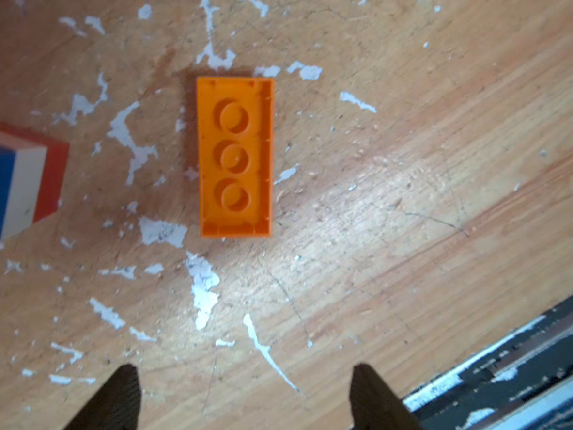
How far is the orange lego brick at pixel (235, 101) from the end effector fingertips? 3.9 in.
